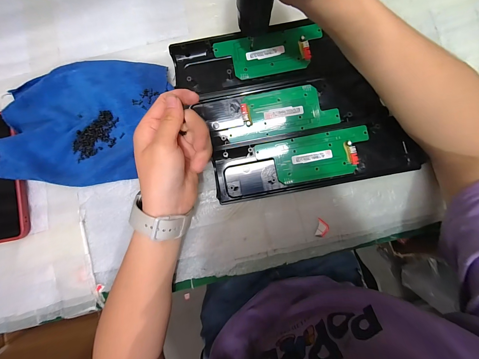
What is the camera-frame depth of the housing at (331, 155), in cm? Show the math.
Opposite edges: (214, 179), (415, 142)
True span across the view: about 25.2 cm
Span in the image = sqrt((415 - 214)^2 + (179 - 142)^2) = 204 px
Focal length: about 240 px
Depth = focal length * true span / span in the image = 240 * 25.2 / 204 = 29.6 cm
